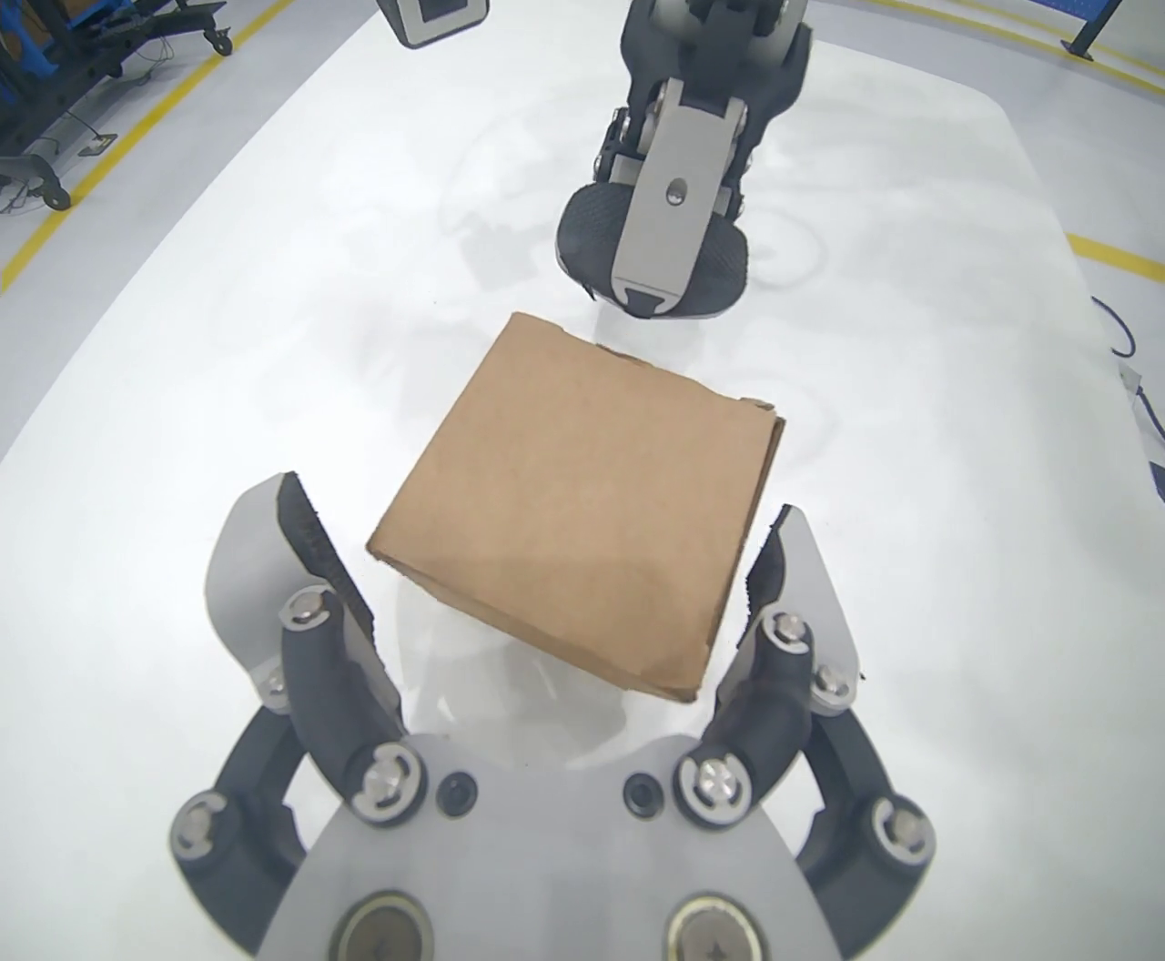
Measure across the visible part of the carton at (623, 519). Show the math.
True size: about 7.9 cm
Opposite edges: (427, 446), (738, 562)
Size in pixels = sqrt((738 - 427)^2 + (562 - 446)^2) = 332 px
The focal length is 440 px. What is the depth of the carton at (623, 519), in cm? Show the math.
Depth = focal length * true size / size in pixels = 440 * 7.9 / 332 = 10.5 cm
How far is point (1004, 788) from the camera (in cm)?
15.1
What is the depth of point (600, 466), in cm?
10.7
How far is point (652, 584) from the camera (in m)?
0.096
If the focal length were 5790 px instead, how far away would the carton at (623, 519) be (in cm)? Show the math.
Depth = focal length * true size / size in pixels = 5790 * 7.9 / 332 = 137.8 cm
